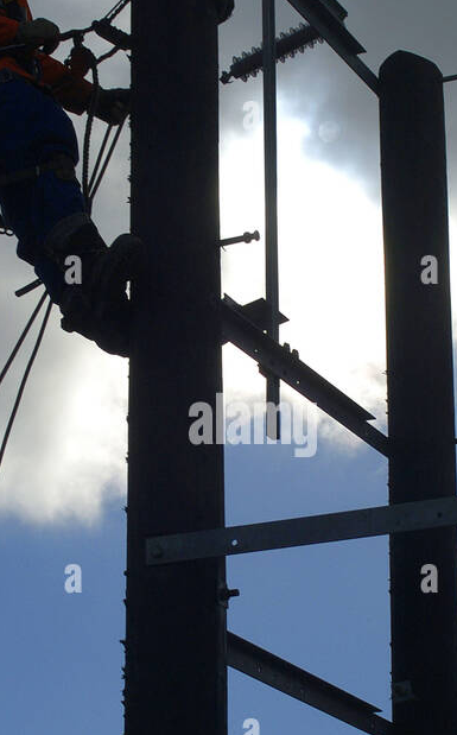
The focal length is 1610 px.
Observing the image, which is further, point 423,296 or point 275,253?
point 423,296

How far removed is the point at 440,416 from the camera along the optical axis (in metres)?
9.95

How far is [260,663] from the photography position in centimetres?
743

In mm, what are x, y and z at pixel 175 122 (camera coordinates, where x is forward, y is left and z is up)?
(7861, 257, 1176)

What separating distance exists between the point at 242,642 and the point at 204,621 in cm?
43

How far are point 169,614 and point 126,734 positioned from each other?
1.80 feet

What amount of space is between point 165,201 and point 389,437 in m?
2.78

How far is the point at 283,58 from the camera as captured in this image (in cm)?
1017

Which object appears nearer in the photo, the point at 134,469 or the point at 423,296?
the point at 134,469

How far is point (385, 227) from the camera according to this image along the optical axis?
412 inches

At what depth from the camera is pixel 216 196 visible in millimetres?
7825

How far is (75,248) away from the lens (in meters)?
7.89

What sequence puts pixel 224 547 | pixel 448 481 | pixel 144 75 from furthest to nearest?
pixel 448 481
pixel 144 75
pixel 224 547

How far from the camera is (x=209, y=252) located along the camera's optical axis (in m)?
7.65

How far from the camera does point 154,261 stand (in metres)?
7.61

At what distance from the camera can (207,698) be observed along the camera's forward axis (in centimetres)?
674

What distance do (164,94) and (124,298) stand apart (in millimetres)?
1081

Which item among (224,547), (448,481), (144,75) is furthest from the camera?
(448,481)

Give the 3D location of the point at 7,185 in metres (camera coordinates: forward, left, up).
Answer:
(8.43, 1.14, 0.94)

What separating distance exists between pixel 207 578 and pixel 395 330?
3656 millimetres

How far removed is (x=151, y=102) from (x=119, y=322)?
1141mm

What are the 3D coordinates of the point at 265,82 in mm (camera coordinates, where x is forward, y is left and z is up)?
(8974, -204, 1564)
